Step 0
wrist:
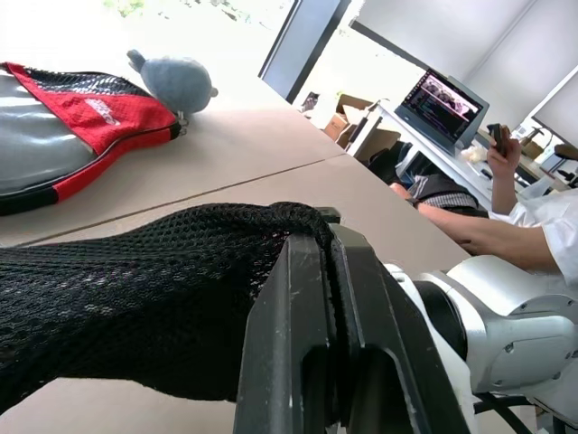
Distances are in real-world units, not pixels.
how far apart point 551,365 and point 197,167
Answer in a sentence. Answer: The distance is about 31.7 cm.
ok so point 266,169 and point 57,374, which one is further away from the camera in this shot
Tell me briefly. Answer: Farther: point 266,169
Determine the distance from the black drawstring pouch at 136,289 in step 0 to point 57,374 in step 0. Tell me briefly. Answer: 3.0 cm
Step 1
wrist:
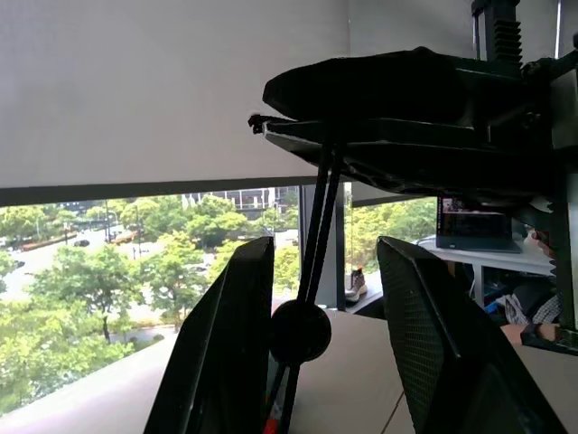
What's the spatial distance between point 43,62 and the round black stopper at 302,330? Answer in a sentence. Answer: It comes to 51.6 cm.
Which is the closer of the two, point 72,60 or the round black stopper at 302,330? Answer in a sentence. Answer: The round black stopper at 302,330 is closer.
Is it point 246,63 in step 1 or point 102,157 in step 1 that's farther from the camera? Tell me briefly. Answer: Point 246,63 in step 1, by depth.
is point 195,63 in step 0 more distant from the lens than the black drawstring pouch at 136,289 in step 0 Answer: yes
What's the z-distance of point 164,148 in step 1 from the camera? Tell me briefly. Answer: About 56.0 cm.
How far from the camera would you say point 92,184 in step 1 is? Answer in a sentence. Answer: It's roughly 47.5 cm from the lens.
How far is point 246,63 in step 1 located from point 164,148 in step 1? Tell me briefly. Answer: Just about 24.7 cm.
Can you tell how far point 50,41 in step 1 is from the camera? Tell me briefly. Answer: Roughly 44.5 cm from the viewpoint.
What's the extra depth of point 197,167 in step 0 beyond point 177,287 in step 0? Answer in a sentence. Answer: It's 26.4 cm farther away.
